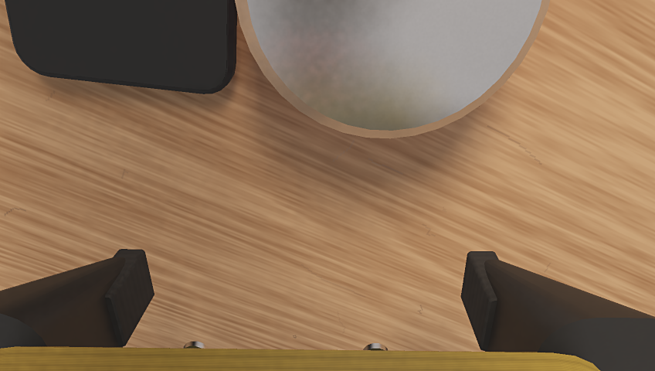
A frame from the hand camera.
For this photo, is point (294,220) or point (570,39) closer to the camera? Answer in a sentence.
In the depth comparison of point (294,220) and point (570,39), the closer one is point (570,39).
Compute the depth of point (592,147) in camera coordinates. Answer in a sentence.
In this image, the depth of point (592,147) is roughly 17.1 cm.
Roughly how far is point (592,147) from point (617,45) in the actual scene? Answer in a sentence.
distance from point (592,147) to point (617,45) is roughly 3.8 cm
Is distance camera to point (108,158) smaller than 10 cm?
No.
Based on this photo, what's the distance between point (507,111) and point (108,158)? Answer in a sentence.
The distance separating point (507,111) and point (108,158) is roughly 15.4 cm.
